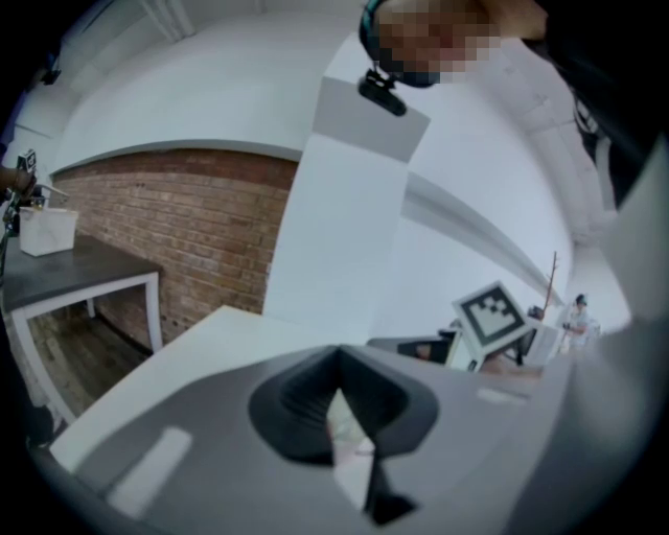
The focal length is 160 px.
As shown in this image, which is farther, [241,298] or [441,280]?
[441,280]

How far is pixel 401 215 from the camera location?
751 mm

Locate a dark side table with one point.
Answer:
(73, 275)

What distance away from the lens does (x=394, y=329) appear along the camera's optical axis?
814mm

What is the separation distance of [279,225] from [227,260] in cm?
31.0

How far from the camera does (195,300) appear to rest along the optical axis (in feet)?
2.18

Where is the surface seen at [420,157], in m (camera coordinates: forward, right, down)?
(0.577, 0.384, -0.497)

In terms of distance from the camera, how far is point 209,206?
2.076 feet

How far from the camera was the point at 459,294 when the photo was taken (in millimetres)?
861

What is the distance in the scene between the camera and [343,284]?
0.56 m

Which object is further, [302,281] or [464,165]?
[464,165]

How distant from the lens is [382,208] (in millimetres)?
549

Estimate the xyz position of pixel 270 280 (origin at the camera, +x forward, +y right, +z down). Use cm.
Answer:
(52.5, -22.8, 4.7)

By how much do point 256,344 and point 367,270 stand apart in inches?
16.94

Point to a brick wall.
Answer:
[179, 231]

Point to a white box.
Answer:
(47,231)

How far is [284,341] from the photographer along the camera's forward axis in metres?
0.44

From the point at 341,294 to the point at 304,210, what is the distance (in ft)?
1.05

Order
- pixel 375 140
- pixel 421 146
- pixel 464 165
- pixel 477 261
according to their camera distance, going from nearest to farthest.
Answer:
pixel 375 140, pixel 421 146, pixel 464 165, pixel 477 261

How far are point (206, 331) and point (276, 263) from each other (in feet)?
0.99
